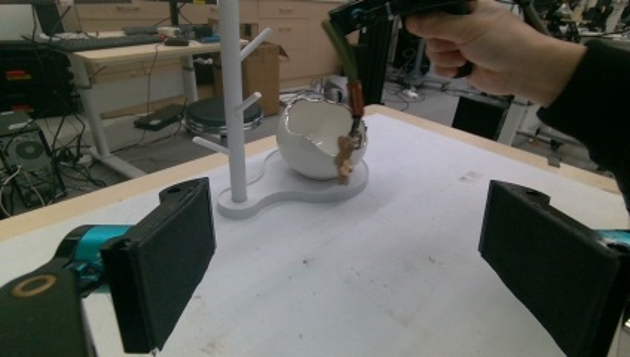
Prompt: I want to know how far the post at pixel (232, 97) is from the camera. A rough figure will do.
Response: 36 centimetres

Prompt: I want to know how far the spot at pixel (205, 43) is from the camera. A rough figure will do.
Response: 153 centimetres

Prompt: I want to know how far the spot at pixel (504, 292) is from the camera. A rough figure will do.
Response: 34 centimetres

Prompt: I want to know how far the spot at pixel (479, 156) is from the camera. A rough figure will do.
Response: 63 centimetres

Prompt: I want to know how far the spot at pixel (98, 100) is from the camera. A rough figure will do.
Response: 173 centimetres

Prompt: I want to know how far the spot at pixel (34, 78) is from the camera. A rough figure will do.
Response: 214 centimetres

